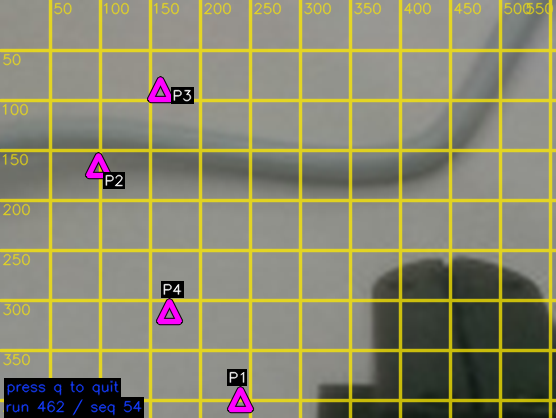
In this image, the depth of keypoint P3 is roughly 8.2 inches.
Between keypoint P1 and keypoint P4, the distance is 0.9 inches.
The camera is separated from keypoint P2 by 7.9 inches.
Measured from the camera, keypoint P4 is 7.1 inches away.
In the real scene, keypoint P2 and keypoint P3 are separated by 0.9 inches, point to point.
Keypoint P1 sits 6.7 inches from the camera.
